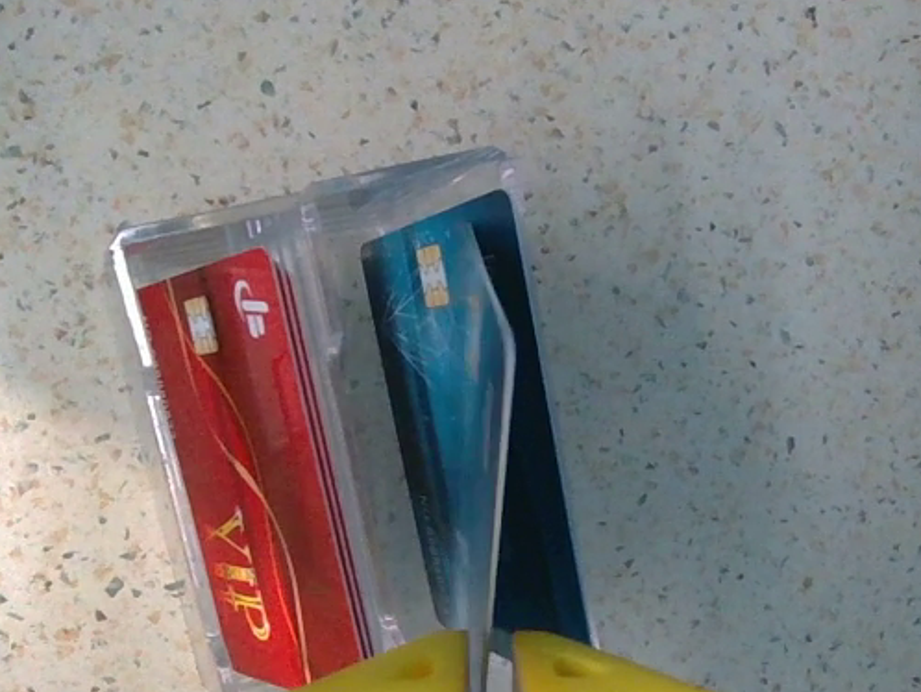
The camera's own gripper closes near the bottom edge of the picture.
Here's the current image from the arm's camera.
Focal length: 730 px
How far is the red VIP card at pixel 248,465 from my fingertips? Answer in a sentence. That's about 5.8 centimeters.
